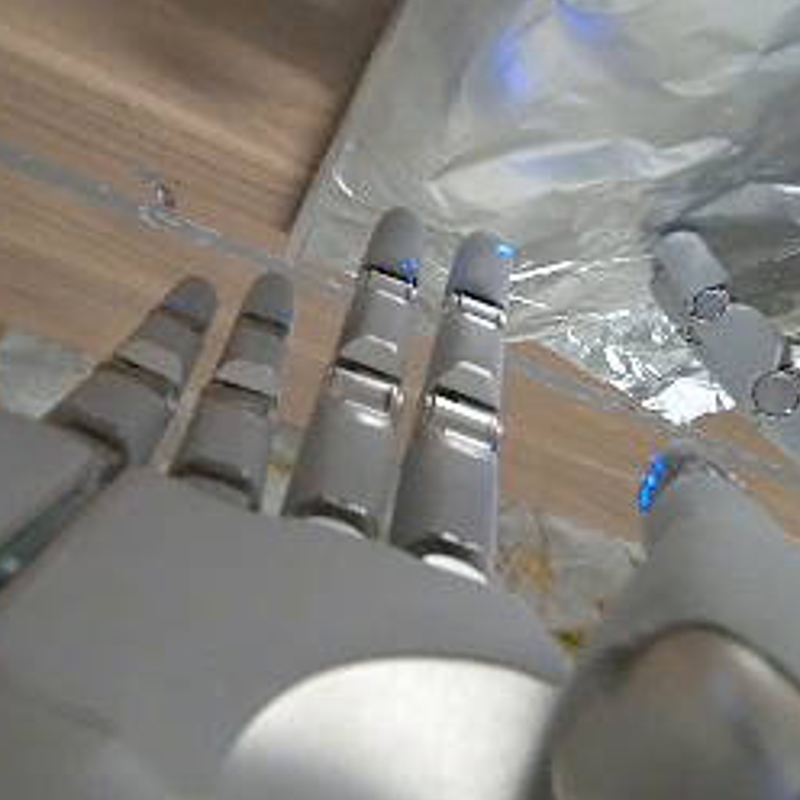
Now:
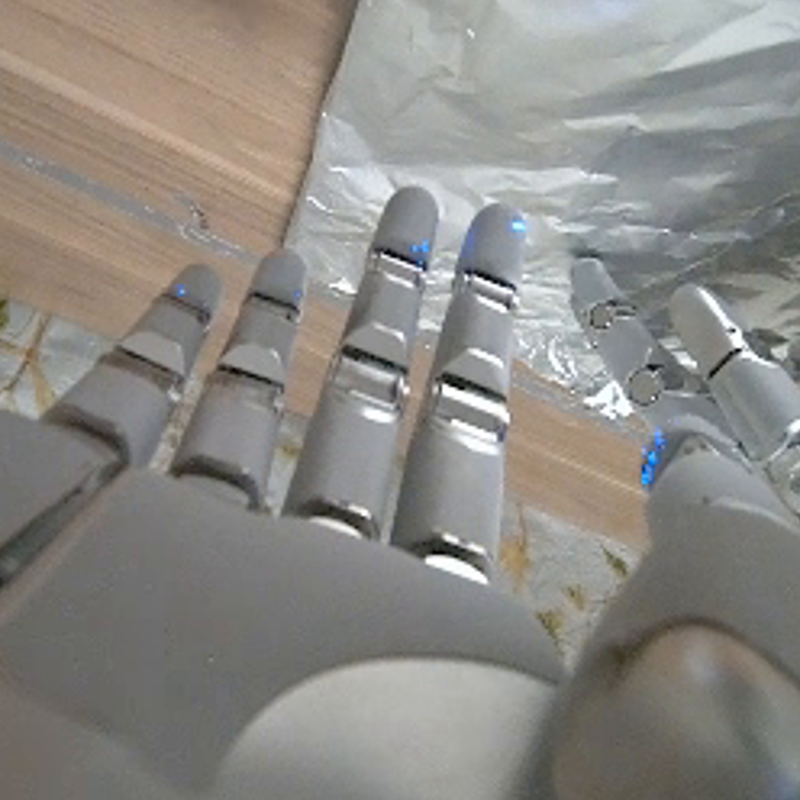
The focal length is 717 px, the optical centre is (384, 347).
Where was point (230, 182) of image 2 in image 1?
[206, 147]
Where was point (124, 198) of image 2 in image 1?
[72, 175]
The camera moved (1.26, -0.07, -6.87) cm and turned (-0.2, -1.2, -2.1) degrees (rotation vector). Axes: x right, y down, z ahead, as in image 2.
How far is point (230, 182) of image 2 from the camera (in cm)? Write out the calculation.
Match in image 1: (206, 147)
Lens distortion: small, but non-square pixels can throw off triangulation
Estimated depth ≈ 32.8 cm
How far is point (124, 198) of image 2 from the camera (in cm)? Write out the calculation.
Match in image 1: (72, 175)
Lens distortion: small, but non-square pixels can throw off triangulation
Estimated depth ≈ 37.2 cm
